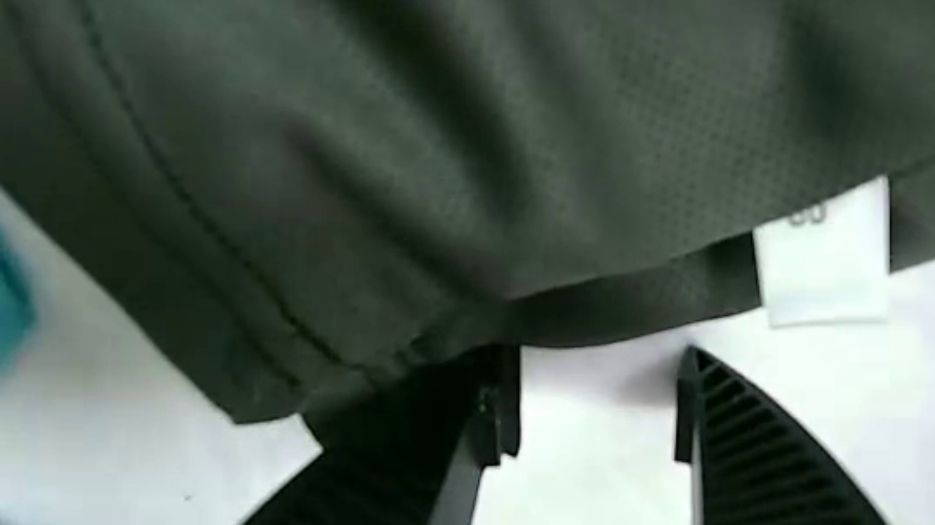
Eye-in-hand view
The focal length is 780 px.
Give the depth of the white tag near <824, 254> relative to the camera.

10.7 centimetres

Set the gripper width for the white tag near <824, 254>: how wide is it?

1.8 centimetres

